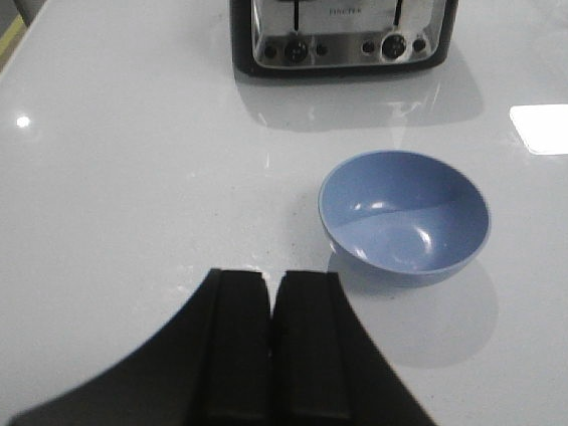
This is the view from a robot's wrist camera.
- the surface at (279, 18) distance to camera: 21.0 inches.
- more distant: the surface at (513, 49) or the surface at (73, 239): The surface at (513, 49).
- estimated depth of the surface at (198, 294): 3.9 inches.
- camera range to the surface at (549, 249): 17.1 inches.
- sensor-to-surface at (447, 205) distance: 17.0 inches.
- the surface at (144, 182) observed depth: 19.3 inches.
